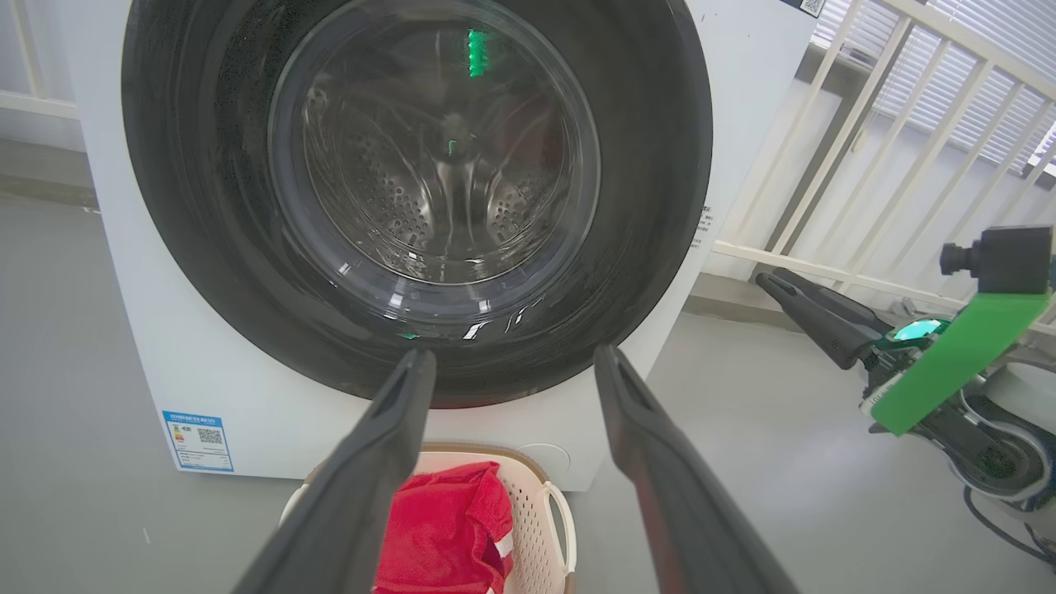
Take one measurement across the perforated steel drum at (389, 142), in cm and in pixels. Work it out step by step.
Physical span: about 28.2 cm
Edge pixels: (272, 144), (596, 140)
Span in pixels = sqrt((596 - 272)^2 + (144 - 140)^2) = 324 px
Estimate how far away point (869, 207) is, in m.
1.47
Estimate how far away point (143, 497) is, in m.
0.49
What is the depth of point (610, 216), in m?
0.38
